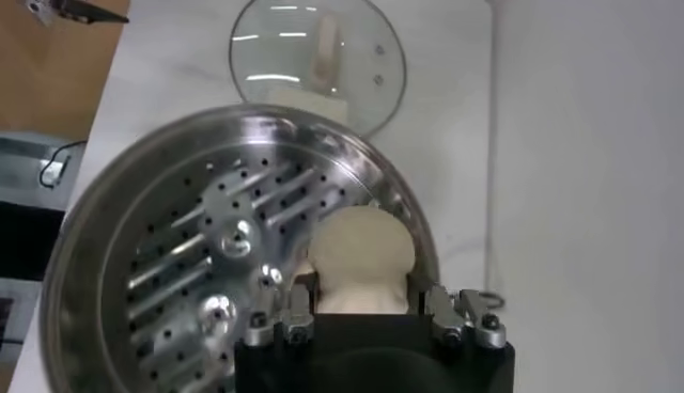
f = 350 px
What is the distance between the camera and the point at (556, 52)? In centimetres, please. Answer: Roughly 49.7 centimetres from the viewpoint.
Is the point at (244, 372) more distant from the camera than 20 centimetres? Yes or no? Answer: no
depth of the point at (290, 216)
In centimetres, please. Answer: 35.7 centimetres.
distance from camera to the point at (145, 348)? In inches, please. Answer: I'd say 12.1 inches.
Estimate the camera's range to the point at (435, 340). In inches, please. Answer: It's about 5.8 inches away.
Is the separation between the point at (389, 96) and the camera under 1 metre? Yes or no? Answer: yes
